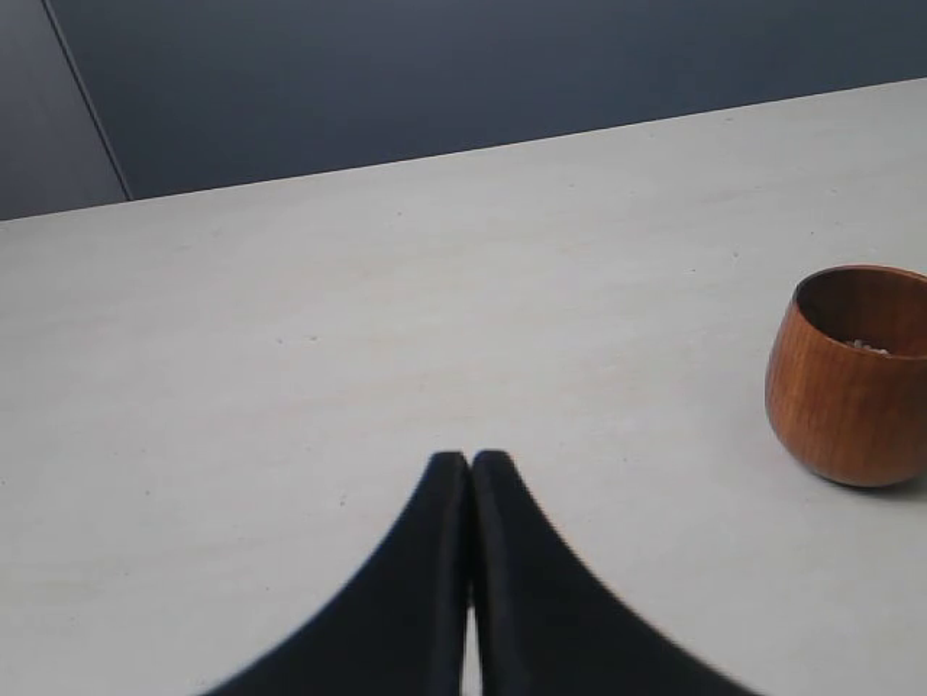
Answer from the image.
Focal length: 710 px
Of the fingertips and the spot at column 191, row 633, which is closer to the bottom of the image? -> the spot at column 191, row 633
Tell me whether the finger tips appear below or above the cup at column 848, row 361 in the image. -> below
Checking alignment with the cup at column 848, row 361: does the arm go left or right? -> right
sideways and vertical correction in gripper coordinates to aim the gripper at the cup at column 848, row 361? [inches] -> right 5.7in, then down 1.6in
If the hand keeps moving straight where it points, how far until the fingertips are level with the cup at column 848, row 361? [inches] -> 5.8in
